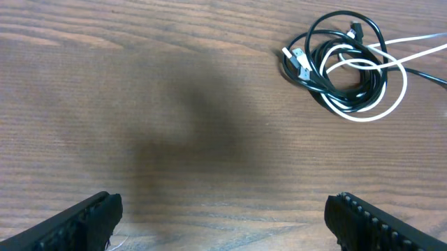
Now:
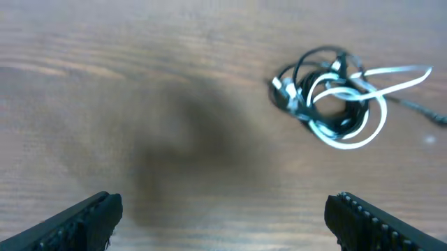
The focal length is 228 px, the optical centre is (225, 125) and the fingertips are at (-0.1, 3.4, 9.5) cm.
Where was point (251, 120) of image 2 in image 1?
[258, 93]
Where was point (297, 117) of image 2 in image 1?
[309, 88]
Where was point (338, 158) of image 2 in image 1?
[352, 132]
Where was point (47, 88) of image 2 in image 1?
[39, 59]
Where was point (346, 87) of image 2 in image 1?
[361, 58]
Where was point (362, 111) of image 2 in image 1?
[380, 82]
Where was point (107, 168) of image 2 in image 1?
[106, 143]
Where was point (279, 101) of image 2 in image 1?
[289, 72]
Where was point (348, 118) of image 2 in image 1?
[364, 92]
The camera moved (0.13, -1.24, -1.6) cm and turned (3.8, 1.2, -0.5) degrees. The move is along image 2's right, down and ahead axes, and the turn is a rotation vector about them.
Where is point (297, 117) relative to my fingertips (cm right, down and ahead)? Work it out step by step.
In image 1: (309, 88)
Lens distortion: small
With the camera's turn undone = (309, 88) rotated by (-3.8, -1.2, 0.5) degrees = (303, 104)
Disparity in y = 104 - 117 = -13 px
Pixels from centre = 104 - 125 = -21 px
Depth = (focal length * move down - pixels from centre * move ahead) / disparity = (228 * (-1.24) - (-21) * (-1.6)) / (-13) = (-282.72 - 33.6) / (-13) = -316.32 / (-13) = 24.3 cm
Right of the camera = (x - centre x) * depth / focal length = (297 - 225) * 24.3 / 228 = 7.7 cm
Down from the camera = (y - centre y) * depth / focal length = (117 - 125) * 24.3 / 228 = -0.9 cm
Offset = (right, down, depth) - fingertips = (7.7, -0.9, 24.3) - (-0.1, 3.4, 9.5) = (7.8, -4.3, 14.8) cm
Between the fingers? no
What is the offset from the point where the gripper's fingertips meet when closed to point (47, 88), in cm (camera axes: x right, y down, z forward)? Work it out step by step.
In image 1: (39, 59)
Lens distortion: small
With the camera's turn undone = (39, 59) rotated by (-3.8, -1.2, 0.5) degrees = (35, 72)
Disparity in y = 72 - 88 = -16 px
Pixels from centre = 72 - 125 = -53 px
Depth = (focal length * move down - pixels from centre * move ahead) / disparity = (228 * (-1.24) - (-53) * (-1.6)) / (-16) = (-282.72 - 84.8) / (-16) = -367.52 / (-16) = 23.0 cm
Right of the camera: about -18.3 cm
Down from the camera: about -3.9 cm
Offset = (right, down, depth) - fingertips = (-18.3, -3.9, 23.0) - (-0.1, 3.4, 9.5) = (-18.2, -7.3, 13.5) cm
Between the fingers? no
